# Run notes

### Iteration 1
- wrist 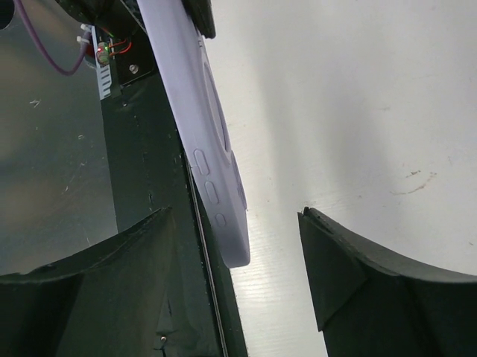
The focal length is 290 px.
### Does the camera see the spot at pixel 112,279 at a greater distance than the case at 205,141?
nope

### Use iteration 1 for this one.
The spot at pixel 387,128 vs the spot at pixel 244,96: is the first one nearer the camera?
yep


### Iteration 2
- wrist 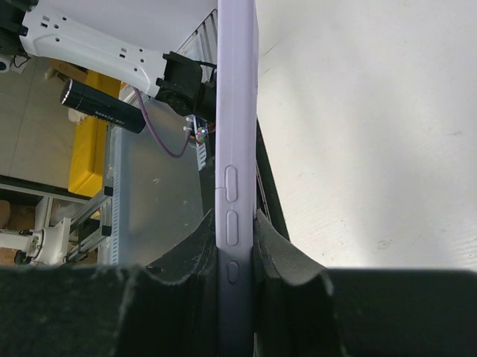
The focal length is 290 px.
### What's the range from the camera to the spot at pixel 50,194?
87.1 inches


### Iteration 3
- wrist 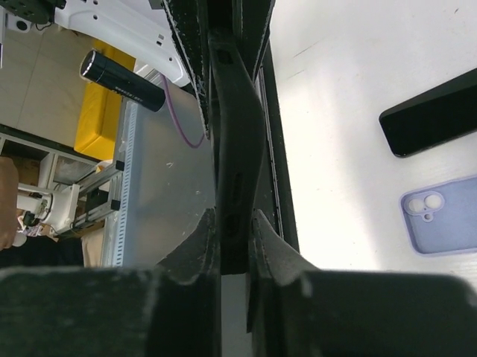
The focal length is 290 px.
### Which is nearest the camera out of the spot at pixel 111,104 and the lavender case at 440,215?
the lavender case at 440,215

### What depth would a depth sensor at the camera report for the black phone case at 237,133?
3.4 inches

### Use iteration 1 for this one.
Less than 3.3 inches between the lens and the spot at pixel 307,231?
nope


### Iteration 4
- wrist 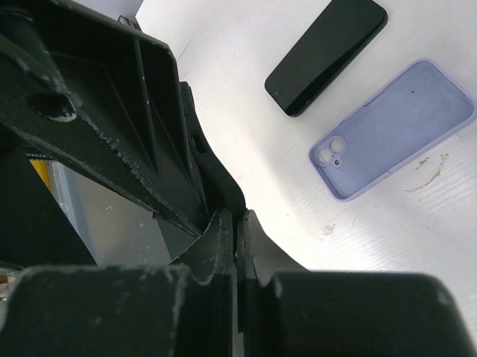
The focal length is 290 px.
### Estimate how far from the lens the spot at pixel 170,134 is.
4.9 inches

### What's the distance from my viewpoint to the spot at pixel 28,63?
2.5 inches


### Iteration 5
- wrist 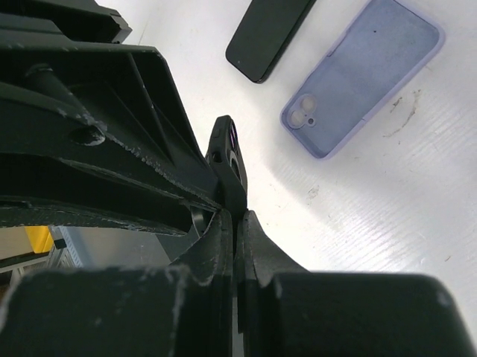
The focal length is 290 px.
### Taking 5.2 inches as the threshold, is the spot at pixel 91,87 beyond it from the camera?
nope

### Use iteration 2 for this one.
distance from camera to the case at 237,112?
3.8 inches

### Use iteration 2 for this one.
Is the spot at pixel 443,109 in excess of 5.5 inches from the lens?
yep


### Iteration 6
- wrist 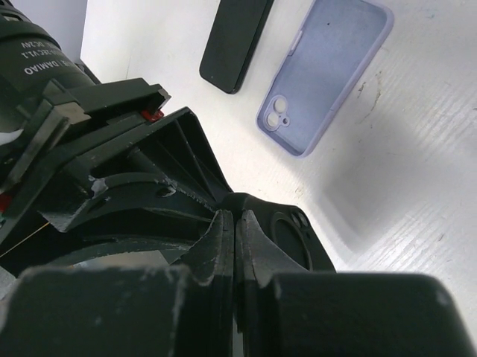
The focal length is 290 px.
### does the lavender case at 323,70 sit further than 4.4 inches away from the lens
yep

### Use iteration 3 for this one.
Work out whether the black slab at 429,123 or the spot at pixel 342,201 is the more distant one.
the spot at pixel 342,201

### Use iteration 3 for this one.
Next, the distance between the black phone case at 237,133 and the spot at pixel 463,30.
16.5 inches

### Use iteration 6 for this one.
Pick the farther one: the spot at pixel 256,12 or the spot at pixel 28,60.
the spot at pixel 256,12

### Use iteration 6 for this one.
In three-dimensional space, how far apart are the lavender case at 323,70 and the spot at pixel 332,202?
5.1 inches

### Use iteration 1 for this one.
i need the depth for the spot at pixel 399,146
12.3 inches

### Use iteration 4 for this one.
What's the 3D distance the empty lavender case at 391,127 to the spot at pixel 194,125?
8.8 inches

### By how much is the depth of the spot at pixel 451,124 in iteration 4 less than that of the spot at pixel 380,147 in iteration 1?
2.5 inches

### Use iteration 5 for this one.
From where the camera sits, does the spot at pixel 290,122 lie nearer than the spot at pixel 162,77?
nope

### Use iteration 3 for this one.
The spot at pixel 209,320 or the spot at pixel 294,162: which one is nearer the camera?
the spot at pixel 209,320

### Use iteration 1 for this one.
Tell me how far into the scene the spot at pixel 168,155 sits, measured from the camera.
16.2 inches

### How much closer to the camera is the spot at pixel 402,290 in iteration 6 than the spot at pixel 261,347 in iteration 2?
2.1 inches

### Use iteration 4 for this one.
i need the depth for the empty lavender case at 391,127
11.3 inches

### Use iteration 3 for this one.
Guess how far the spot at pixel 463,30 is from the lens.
13.8 inches

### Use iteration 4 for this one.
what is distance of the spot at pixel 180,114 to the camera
4.9 inches

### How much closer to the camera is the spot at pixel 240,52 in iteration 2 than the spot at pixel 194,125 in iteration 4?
2.1 inches

